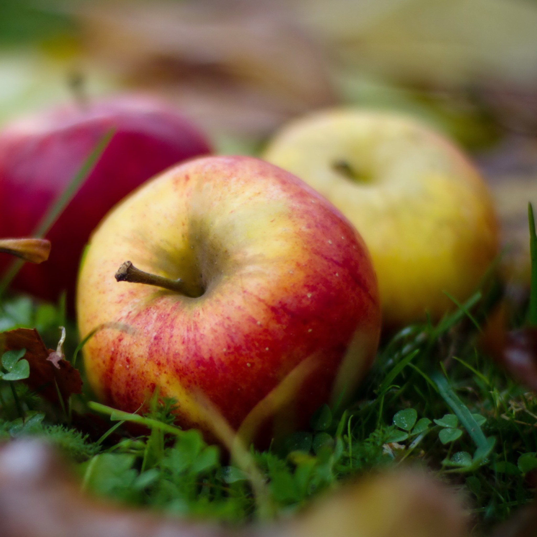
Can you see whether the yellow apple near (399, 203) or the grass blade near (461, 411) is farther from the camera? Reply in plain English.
Of the yellow apple near (399, 203) and the grass blade near (461, 411), the one farther from the camera is the yellow apple.
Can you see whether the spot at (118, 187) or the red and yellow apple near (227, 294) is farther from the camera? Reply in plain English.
Of the spot at (118, 187) and the red and yellow apple near (227, 294), the one farther from the camera is the spot at (118, 187).
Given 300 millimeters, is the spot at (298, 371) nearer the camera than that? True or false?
true
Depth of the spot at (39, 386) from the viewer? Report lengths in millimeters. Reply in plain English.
Looking through the camera, the spot at (39, 386) is about 208 millimeters away.
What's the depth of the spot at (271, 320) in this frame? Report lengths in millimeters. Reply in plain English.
Seen from the camera, the spot at (271, 320) lies at a depth of 190 millimeters.
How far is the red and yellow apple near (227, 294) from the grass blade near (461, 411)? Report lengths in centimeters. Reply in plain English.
The red and yellow apple near (227, 294) and the grass blade near (461, 411) sit about 6.1 centimeters from each other.
